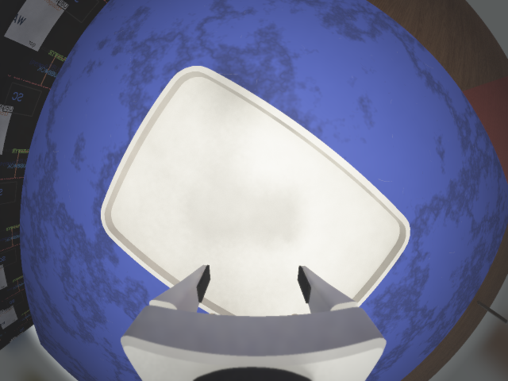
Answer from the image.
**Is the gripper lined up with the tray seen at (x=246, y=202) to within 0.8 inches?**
No

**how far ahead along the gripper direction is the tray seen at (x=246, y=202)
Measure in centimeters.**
5.0 centimeters

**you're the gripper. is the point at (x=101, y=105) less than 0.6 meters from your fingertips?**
Yes

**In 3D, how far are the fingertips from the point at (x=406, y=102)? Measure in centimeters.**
24.8 centimeters

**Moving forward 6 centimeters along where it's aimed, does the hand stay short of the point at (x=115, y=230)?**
No

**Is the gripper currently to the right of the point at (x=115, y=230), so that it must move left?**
Yes

